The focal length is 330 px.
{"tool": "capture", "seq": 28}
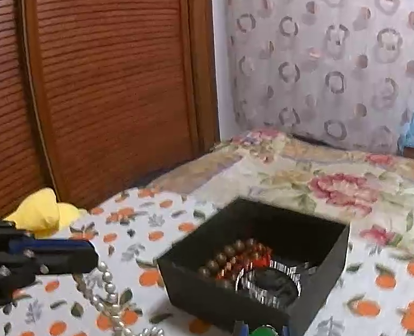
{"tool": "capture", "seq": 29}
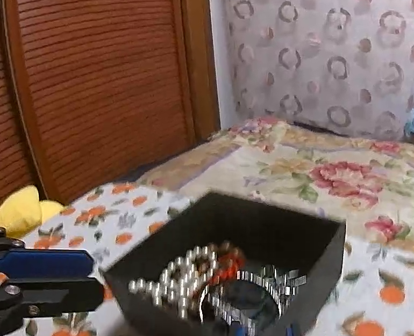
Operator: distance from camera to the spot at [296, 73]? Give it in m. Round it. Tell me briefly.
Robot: It's 2.1 metres away.
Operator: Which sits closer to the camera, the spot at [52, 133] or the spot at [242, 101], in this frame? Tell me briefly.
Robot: The spot at [52, 133], I think.
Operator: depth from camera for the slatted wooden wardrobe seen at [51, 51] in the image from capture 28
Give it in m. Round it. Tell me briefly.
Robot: The depth is 0.9 metres.
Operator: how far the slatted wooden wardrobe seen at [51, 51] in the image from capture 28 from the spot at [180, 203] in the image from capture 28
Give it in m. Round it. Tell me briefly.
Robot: Roughly 0.7 metres.
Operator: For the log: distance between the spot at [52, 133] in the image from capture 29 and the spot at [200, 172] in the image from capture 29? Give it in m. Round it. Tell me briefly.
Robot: It's about 0.5 metres.
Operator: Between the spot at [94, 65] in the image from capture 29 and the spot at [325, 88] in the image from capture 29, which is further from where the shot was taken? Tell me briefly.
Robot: My answer is the spot at [325, 88] in the image from capture 29.
